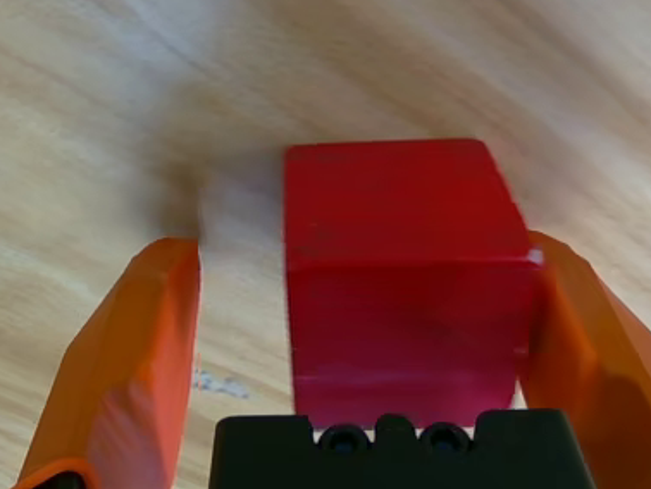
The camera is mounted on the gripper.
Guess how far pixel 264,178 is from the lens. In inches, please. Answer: 5.5
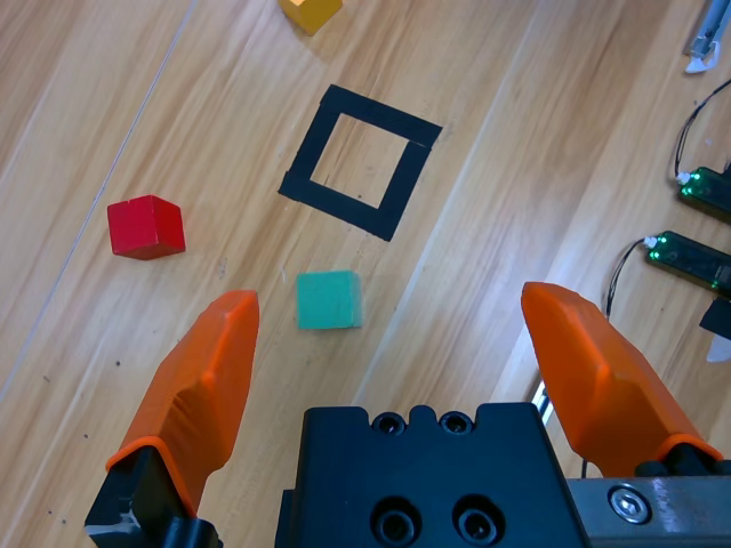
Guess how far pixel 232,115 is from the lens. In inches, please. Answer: 15.2
